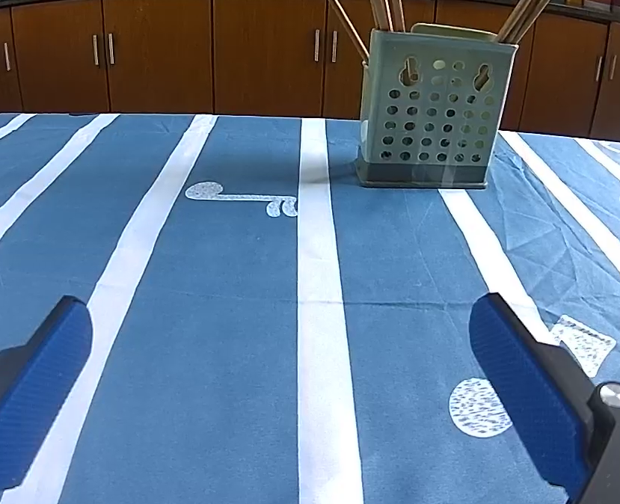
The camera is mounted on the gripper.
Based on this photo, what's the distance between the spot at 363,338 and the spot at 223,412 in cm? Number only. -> 8.9
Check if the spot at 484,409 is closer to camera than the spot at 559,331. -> yes
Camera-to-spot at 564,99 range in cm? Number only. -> 154.4
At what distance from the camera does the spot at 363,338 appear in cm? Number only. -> 25.9
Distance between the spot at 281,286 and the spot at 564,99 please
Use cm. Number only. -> 172.3
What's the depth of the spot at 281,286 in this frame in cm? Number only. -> 29.2
